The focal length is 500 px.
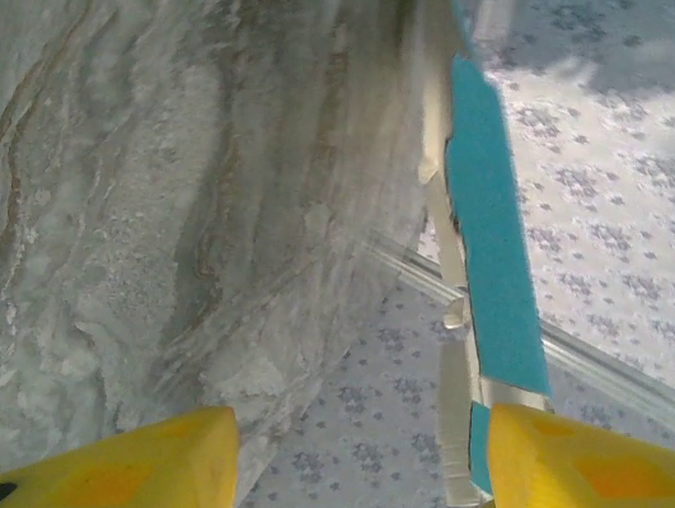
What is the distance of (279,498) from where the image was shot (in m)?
0.698

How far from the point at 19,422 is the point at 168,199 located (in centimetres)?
11.7

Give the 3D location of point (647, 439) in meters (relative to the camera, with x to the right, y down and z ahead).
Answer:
(0.457, 0.274, 0.718)

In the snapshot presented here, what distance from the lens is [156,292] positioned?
26.4cm

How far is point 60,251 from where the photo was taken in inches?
7.75

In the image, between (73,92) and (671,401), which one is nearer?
(73,92)

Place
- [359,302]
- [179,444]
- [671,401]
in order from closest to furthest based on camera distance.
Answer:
[179,444] < [359,302] < [671,401]

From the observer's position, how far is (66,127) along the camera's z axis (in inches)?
6.83

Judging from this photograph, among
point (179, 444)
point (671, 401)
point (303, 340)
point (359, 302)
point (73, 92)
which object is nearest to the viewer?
point (179, 444)

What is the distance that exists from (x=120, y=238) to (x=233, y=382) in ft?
0.722

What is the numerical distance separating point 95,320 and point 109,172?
0.075m

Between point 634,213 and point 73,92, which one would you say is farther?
point 634,213

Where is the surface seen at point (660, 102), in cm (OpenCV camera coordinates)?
(29.0, -13.6, 43.3)

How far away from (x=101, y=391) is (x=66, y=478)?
0.713ft

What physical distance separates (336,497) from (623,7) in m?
0.662

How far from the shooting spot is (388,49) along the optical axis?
35.6 cm

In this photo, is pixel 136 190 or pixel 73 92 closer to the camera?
pixel 73 92

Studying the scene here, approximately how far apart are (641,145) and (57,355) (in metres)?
0.513

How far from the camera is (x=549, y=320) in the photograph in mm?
779

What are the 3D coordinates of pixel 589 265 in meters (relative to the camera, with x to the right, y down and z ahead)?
(0.329, 0.015, 0.639)

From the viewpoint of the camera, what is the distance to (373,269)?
2.029 feet

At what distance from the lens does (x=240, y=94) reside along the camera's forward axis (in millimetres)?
244

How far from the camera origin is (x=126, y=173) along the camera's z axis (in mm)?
206
